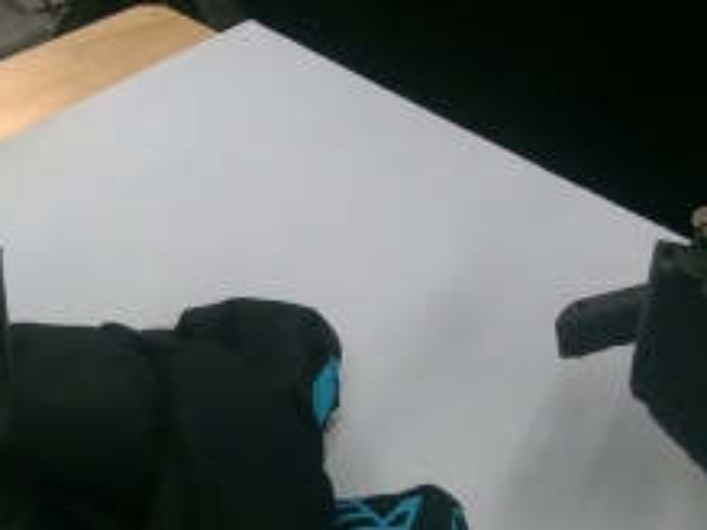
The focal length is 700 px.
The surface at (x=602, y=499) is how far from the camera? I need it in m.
0.311 meters
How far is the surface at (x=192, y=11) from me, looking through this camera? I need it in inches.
54.4 inches
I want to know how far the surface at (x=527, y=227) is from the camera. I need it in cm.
42.5 centimeters
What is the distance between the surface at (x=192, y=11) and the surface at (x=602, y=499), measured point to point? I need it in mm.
1309 millimeters
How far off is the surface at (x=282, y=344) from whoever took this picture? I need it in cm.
26.9 centimeters
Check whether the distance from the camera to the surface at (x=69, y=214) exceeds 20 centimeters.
yep
